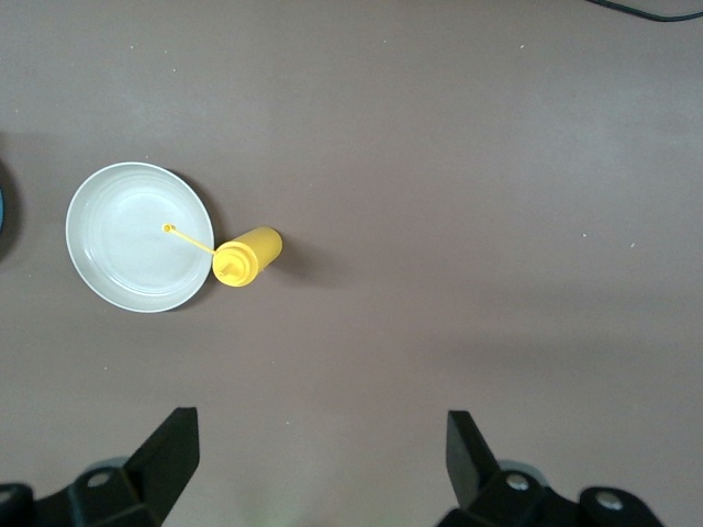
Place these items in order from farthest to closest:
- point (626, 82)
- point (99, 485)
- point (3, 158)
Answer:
point (3, 158), point (626, 82), point (99, 485)

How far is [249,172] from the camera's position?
1.807ft

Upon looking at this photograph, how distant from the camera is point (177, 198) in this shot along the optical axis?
21.75 inches

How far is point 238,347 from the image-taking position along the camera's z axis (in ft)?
1.960

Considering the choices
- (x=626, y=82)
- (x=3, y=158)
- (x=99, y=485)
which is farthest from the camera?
(x=3, y=158)

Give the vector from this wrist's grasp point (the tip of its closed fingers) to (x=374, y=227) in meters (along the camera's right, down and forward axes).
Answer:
(0.037, -0.109, 0.393)

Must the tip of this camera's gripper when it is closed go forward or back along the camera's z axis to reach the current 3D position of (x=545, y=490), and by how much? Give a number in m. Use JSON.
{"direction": "back", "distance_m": 0.061}

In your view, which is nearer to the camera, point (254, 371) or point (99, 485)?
point (99, 485)

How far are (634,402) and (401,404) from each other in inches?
12.72

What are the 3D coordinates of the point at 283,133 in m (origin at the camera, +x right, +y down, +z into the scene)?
(-0.089, -0.168, 0.539)

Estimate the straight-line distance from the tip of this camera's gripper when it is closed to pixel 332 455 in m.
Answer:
0.509

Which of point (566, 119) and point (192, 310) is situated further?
point (192, 310)

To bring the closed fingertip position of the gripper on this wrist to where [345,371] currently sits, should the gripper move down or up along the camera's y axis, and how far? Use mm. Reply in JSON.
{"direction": "down", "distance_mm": 90}

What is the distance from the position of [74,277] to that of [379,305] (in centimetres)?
42.7

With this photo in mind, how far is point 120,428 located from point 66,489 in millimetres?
626

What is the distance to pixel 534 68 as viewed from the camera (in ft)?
1.682

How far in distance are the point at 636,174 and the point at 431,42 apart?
1.003 feet

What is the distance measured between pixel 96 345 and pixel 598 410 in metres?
0.719

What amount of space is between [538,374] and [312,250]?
355 mm

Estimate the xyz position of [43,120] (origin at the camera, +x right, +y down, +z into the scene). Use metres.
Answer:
(-0.406, -0.190, 0.550)

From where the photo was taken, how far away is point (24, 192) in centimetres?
56.9

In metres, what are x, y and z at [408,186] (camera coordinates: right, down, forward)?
(0.069, -0.101, 0.545)

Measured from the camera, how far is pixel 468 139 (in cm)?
53.1

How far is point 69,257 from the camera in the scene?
1.913ft

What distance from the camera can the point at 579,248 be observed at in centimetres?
55.1

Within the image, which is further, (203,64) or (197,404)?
(197,404)

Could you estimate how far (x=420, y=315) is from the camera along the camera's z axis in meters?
0.577
